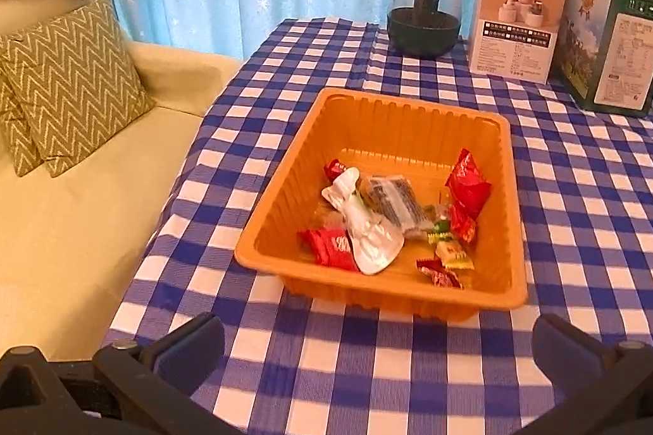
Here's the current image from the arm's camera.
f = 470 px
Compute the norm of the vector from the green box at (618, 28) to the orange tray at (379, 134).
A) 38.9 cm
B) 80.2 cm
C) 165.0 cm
A
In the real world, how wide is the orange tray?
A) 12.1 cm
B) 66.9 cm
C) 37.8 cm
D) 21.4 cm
D
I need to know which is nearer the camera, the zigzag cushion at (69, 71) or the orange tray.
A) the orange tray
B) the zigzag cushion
A
